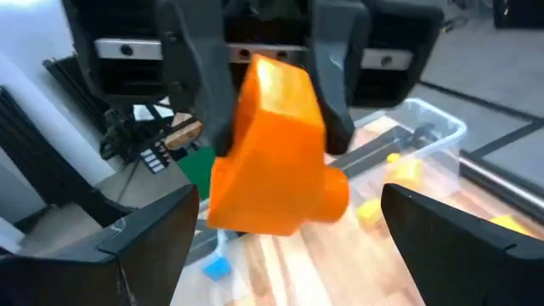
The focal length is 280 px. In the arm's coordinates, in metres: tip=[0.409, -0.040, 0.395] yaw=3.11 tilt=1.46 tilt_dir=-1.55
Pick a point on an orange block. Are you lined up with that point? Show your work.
Orange block: pixel (278, 189)
Spot straight below the gripper: (297, 198)
Error right in the picture: about 0.000 m
Error up in the picture: about -0.016 m (as if seen from straight overhead; perspective puts the point's pixel above the landing spot)
Picture right, in the arm's axes = (cos(yaw), sin(yaw)) = (cos(3.11), sin(3.11)) = (-1.000, 0.032)
Picture up, in the arm's axes = (-sin(yaw), cos(yaw)) = (-0.032, -1.000)
Move = error right * picture right + error up * picture up = 0.000 * (-1.000, 0.032) + (-0.016) * (-0.032, -1.000) = (0.001, 0.016) m
Target = tip + move = (0.409, -0.040) + (0.001, 0.016) = (0.410, -0.024) m
Length of the move = sqrt(0.001^2 + 0.016^2) = 0.016 m
Lined up (within 0.02 m)? 0.016 < 0.02, so yes
